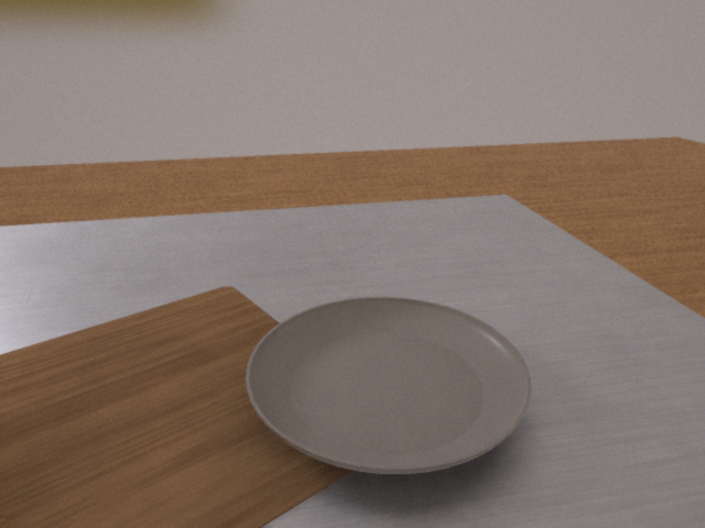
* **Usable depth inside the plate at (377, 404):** 15 mm
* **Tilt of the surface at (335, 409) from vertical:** 90 degrees
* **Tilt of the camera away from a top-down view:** 66 degrees
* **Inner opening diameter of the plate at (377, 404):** 155 mm
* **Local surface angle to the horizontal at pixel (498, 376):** 24 degrees
